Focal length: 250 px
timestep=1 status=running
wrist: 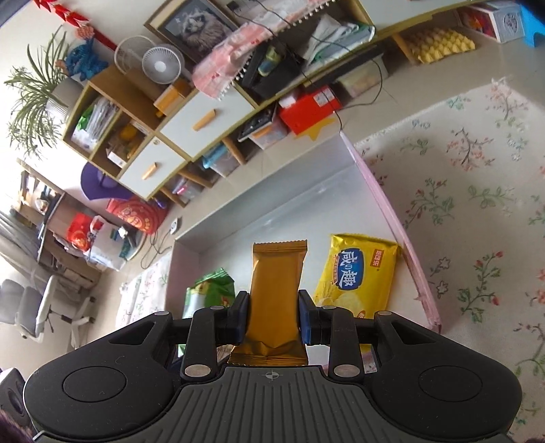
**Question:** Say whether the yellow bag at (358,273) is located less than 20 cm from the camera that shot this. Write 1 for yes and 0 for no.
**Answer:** 1

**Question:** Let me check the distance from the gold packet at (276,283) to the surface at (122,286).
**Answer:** 51.2 cm

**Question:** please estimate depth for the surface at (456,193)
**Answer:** 16.5 cm

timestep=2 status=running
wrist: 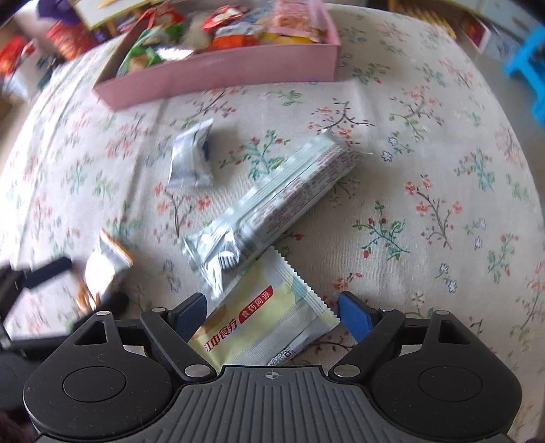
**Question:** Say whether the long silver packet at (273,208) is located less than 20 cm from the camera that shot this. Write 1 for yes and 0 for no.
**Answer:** 1

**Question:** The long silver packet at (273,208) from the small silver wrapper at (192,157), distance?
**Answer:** 7.9 cm

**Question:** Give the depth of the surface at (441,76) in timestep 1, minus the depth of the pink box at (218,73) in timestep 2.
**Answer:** 41.0 cm

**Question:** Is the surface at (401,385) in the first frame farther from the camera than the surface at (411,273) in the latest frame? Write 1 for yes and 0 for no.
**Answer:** 0

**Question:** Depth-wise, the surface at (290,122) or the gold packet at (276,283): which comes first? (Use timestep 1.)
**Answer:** the gold packet at (276,283)

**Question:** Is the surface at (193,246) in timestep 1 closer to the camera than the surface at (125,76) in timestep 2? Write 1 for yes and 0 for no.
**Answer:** 0

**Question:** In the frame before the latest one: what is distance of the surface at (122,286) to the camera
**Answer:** 49.1 cm

